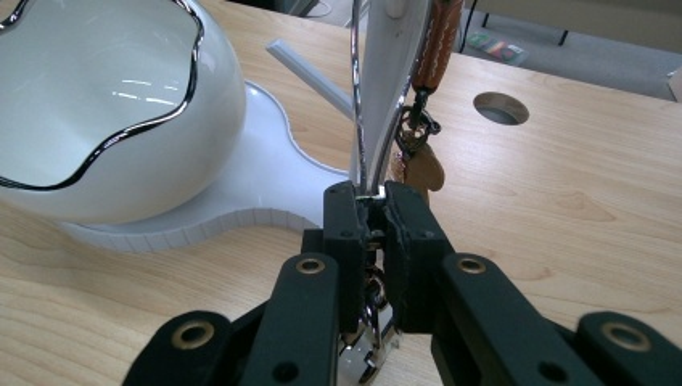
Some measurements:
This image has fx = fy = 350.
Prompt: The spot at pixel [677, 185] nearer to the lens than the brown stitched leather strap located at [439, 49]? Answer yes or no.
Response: No

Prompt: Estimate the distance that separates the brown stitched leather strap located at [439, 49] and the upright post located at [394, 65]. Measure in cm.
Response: Roughly 1.4 centimetres

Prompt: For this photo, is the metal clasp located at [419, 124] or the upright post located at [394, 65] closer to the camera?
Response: The upright post

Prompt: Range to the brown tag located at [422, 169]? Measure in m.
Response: Roughly 0.170 metres

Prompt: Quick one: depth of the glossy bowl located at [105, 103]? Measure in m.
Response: Roughly 0.214 metres

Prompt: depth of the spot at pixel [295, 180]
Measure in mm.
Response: Roughly 225 millimetres

